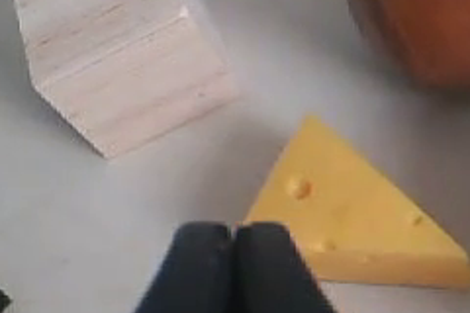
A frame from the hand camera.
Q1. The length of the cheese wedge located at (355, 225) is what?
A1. Roughly 6.4 cm

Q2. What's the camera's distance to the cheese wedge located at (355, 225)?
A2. Roughly 30.5 cm

